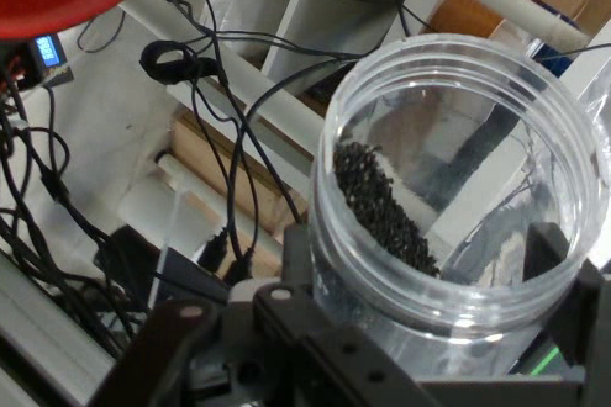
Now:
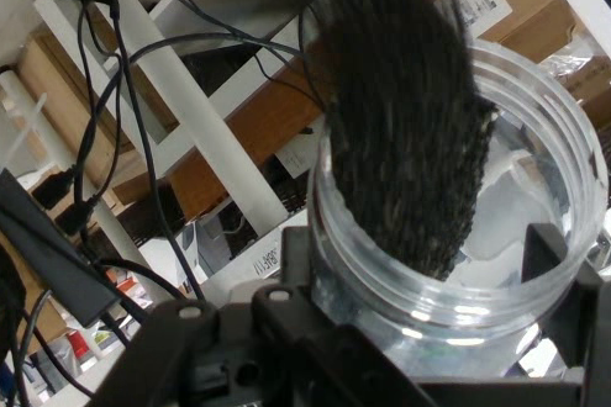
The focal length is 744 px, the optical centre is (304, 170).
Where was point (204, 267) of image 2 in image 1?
hidden
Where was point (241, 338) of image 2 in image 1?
moved
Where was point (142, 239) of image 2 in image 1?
hidden
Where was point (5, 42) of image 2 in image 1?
[154, 131]
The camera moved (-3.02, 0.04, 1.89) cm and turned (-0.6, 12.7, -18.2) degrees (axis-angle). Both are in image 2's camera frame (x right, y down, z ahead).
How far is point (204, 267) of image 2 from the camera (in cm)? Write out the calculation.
Match in image 1: hidden, so can't triangulate
Estimated depth ≈ 153.0 cm
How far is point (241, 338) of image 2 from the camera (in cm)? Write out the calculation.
Match in image 1: it moved, so can't triangulate
Estimated depth ≈ 14.0 cm
